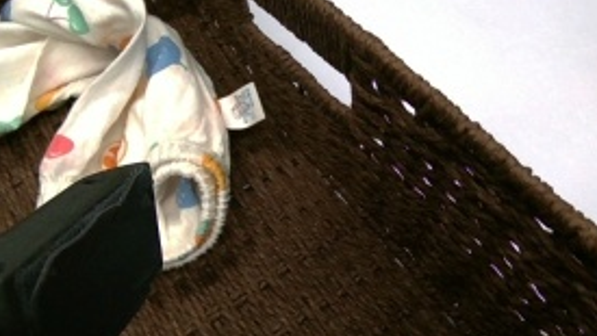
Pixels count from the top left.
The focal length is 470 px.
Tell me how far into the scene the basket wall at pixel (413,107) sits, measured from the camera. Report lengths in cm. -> ~15.1 cm
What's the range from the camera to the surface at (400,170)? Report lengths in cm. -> ~18.4 cm
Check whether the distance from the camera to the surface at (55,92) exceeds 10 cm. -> yes
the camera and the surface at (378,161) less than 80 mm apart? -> no
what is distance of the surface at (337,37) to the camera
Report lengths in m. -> ~0.165 m
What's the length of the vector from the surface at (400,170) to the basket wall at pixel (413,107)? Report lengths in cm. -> ~3.9 cm
